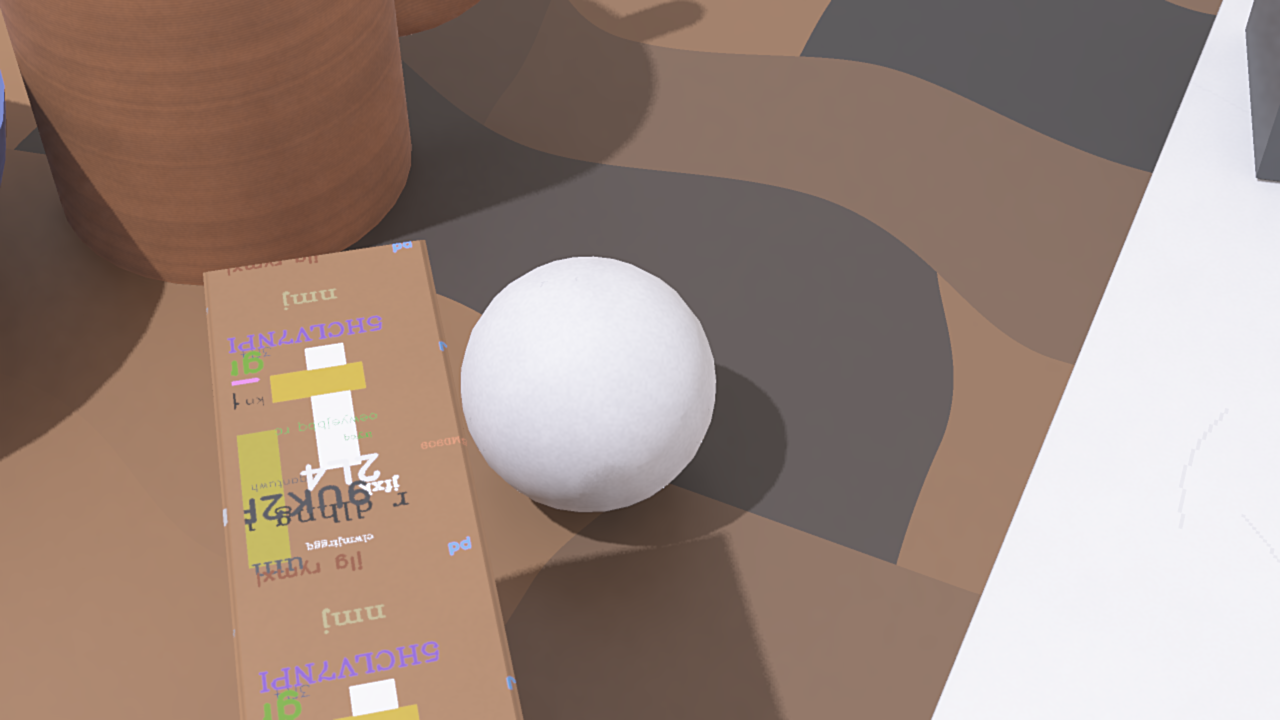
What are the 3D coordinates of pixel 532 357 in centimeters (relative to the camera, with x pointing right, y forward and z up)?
(-1.7, 28.9, 0.0)

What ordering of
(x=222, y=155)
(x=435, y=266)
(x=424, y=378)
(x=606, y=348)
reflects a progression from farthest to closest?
(x=435, y=266), (x=222, y=155), (x=606, y=348), (x=424, y=378)

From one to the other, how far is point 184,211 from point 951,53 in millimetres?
171

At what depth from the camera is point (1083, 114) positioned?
39.0 cm

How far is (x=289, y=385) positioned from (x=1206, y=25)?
266 mm

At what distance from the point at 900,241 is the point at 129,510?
0.511 ft

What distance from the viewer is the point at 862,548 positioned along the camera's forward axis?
0.312 metres

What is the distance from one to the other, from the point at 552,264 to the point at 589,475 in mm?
37

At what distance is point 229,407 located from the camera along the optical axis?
22.0 cm

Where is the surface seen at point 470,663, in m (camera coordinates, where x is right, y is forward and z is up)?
(-0.018, 0.195, -0.032)

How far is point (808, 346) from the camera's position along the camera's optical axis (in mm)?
344

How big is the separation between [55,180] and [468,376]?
0.111 meters

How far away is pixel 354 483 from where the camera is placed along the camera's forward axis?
21.2 centimetres

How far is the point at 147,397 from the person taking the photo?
13.19 inches

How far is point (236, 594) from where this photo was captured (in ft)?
0.660

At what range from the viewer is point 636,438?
290mm

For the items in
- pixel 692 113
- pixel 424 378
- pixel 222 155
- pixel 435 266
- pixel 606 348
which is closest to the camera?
pixel 424 378

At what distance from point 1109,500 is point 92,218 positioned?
0.197 meters

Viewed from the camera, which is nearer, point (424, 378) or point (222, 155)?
point (424, 378)

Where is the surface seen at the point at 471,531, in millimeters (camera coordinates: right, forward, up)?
(-19, 207, -19)

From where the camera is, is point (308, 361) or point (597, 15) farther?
point (597, 15)

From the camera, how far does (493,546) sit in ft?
1.023

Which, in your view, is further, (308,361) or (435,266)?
(435,266)
